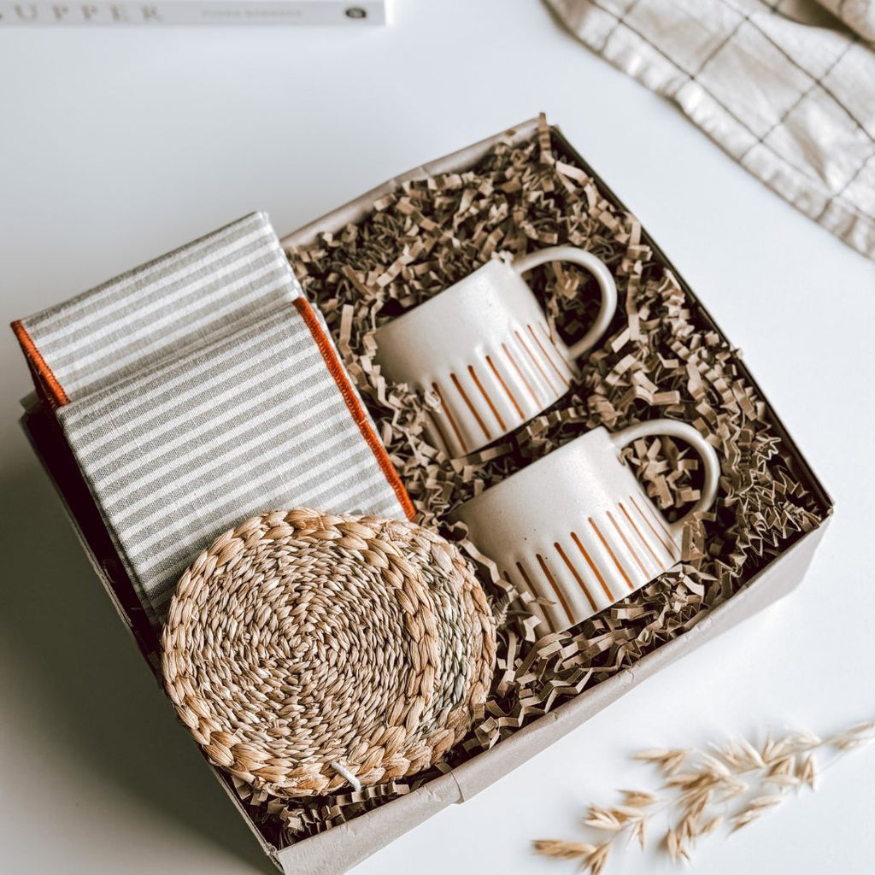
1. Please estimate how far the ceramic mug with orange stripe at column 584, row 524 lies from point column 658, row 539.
0.034 m
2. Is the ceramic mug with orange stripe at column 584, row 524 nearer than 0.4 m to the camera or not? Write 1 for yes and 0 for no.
0
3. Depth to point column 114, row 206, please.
0.707 m
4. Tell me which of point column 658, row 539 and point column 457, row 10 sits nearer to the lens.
point column 658, row 539
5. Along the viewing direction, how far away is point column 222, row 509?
0.575 m
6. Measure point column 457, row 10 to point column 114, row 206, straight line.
0.191 m
